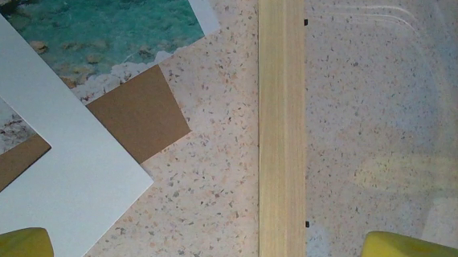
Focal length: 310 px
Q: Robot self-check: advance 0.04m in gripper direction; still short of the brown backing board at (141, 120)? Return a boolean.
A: True
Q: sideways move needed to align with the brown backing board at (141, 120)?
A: Left by 0.036m.
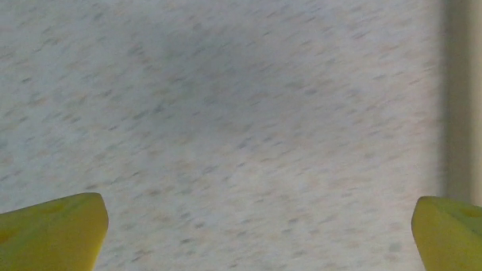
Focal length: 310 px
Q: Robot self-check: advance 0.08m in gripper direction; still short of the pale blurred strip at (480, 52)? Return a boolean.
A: True
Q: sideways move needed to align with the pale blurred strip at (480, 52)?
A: Right by 0.164m.
